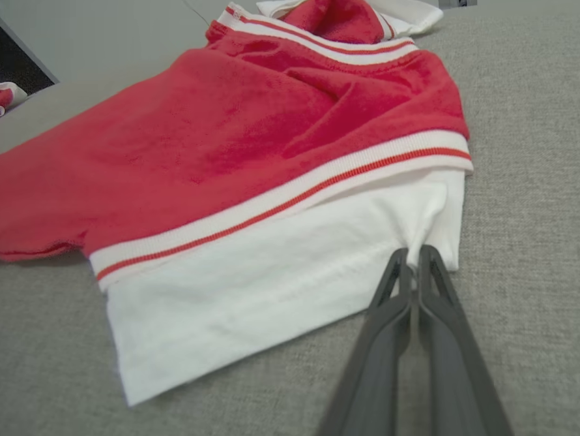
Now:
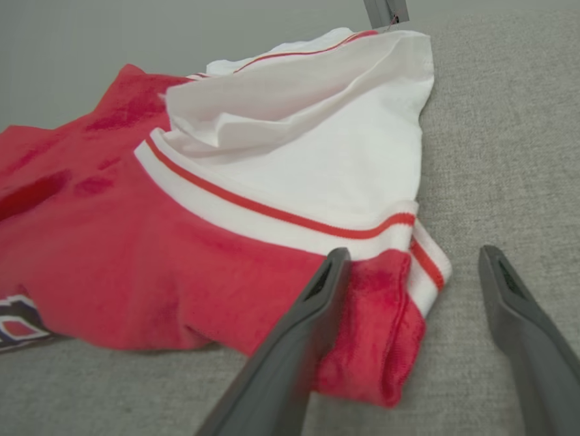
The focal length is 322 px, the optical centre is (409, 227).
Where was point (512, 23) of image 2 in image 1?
out of view
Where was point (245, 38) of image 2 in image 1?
hidden
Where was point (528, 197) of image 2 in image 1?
out of view
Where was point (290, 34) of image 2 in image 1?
hidden
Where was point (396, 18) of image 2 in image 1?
[464, 2]
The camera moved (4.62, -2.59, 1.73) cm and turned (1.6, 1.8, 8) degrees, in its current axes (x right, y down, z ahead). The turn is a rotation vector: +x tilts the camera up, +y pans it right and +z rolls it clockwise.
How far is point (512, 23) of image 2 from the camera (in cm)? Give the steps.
Match in image 1: out of view, so can't triangulate
Depth ≈ 21.3 cm
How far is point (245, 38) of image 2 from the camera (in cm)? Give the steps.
Match in image 1: hidden, so can't triangulate
Depth ≈ 56.1 cm
